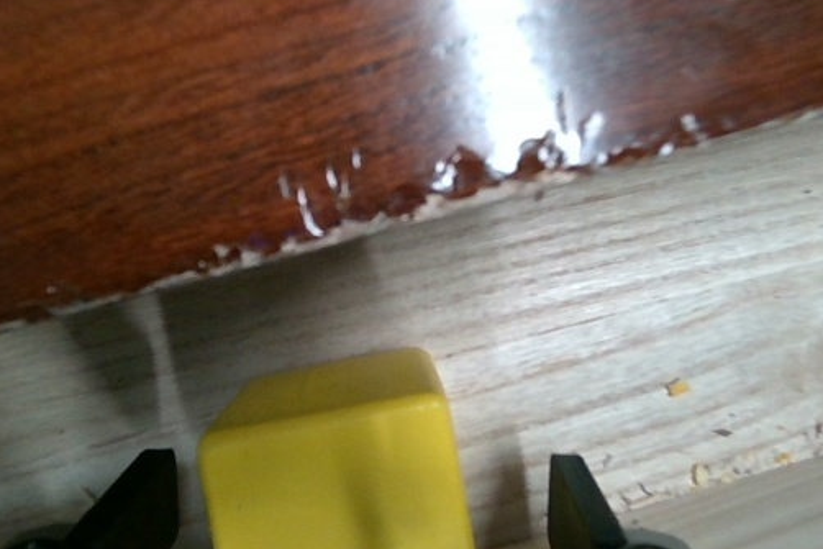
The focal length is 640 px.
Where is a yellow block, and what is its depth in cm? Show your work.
Position in the image: (335, 490)
Edge pixels: (212, 528), (463, 485)
Apparent span = sqrt((463 - 212)^2 + (528 - 485)^2) = 255 px
Real span ≈ 4.8 cm
Depth = focal length * real span / apparent span = 640 * 4.8 / 255 = 12.0 cm
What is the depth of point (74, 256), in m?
0.080
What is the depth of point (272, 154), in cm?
8.2
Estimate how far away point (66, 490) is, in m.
0.165
